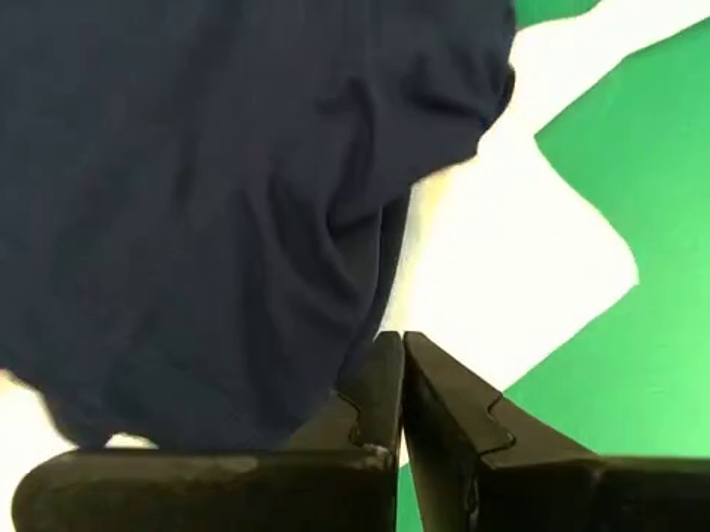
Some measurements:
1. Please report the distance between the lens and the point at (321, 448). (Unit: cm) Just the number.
5.8
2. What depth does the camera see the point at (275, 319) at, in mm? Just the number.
155
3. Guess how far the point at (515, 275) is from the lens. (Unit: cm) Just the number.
17.5
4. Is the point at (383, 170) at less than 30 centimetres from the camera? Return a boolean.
True
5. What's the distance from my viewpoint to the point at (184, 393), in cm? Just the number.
15.0
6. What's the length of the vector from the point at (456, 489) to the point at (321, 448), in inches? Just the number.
0.8
